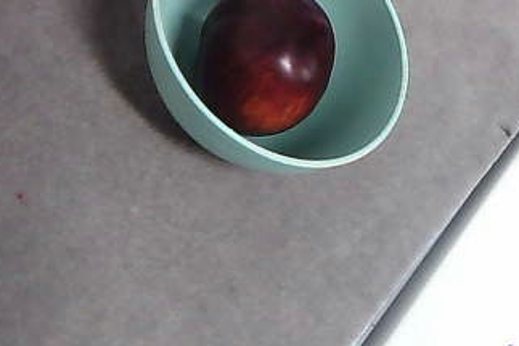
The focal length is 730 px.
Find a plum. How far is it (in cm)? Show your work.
Location: (265, 55)
Edge pixels: (212, 10), (318, 104)
Size in pixels = √((318 - 212)² + (104 - 10)²) = 142 px
Real size ≈ 6.0 cm
Distance from the camera = focal length · real size / size in pixels = 730 · 6.0 / 142 = 30.8 cm
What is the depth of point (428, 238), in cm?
37.8
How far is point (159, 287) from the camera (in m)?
0.30
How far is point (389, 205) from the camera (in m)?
0.37
